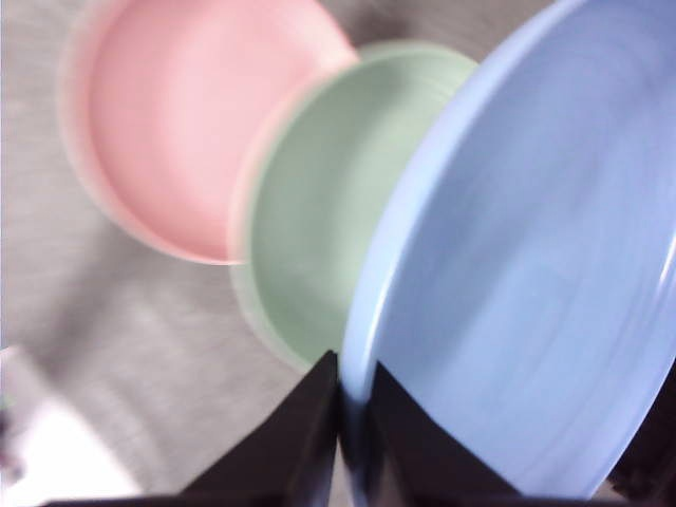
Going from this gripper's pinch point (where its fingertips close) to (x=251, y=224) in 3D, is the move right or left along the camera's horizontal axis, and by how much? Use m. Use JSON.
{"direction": "left", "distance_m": 0.049}

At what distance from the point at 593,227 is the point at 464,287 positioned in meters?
0.07

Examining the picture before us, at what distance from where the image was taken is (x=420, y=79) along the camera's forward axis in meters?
0.25

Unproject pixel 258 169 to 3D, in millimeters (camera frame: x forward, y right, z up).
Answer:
(228, -42, 40)

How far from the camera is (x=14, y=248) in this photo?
50.8 centimetres

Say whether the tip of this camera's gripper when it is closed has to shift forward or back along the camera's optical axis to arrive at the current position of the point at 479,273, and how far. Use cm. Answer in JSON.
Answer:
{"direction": "forward", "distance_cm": 3.6}

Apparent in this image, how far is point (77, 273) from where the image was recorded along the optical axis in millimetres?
473

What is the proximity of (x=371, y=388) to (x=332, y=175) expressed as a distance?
0.18 meters

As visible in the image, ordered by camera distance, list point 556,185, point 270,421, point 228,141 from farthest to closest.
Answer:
point 228,141 > point 556,185 > point 270,421

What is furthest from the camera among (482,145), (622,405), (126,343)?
(126,343)

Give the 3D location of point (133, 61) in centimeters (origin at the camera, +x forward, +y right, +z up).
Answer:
(31.3, -13.9, 12.4)

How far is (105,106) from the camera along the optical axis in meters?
0.31

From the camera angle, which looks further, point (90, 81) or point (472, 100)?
point (90, 81)

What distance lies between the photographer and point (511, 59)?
0.10 meters

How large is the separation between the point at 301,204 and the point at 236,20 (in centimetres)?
15.0

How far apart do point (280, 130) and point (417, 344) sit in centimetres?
12.7

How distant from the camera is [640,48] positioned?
0.15 m

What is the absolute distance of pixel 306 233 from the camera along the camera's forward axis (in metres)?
0.27

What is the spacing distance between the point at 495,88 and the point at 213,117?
283 mm

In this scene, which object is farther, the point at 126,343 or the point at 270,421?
the point at 126,343

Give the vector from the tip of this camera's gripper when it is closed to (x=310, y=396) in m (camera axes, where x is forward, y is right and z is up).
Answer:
(-0.028, -0.008, 0.001)

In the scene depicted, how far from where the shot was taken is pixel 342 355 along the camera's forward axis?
100mm

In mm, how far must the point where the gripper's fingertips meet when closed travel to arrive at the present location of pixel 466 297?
55

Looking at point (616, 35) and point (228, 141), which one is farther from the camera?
point (228, 141)

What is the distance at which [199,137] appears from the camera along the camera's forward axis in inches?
13.48

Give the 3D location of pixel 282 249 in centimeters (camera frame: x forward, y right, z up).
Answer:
(26.2, -3.5, 0.1)

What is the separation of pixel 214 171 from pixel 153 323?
16.9 centimetres
